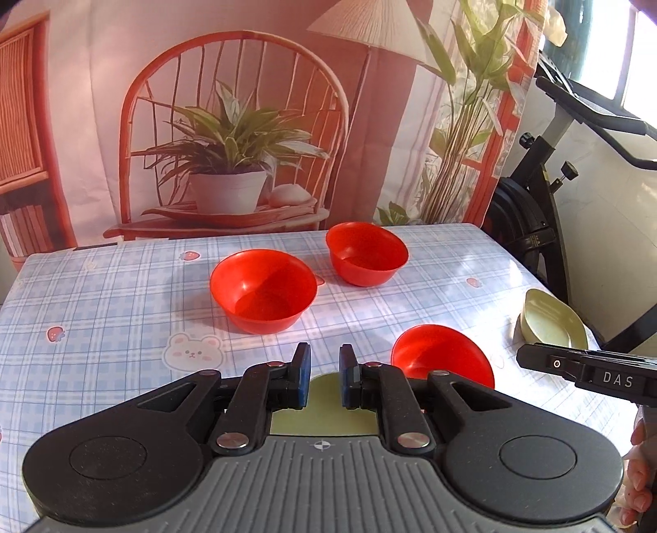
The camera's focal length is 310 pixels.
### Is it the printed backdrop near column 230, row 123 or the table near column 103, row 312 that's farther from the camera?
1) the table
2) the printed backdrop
2

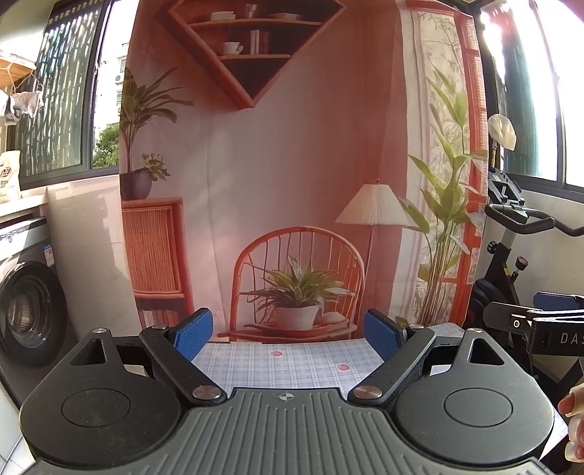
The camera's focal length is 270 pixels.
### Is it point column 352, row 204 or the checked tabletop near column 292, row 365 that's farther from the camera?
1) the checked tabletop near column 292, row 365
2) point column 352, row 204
2

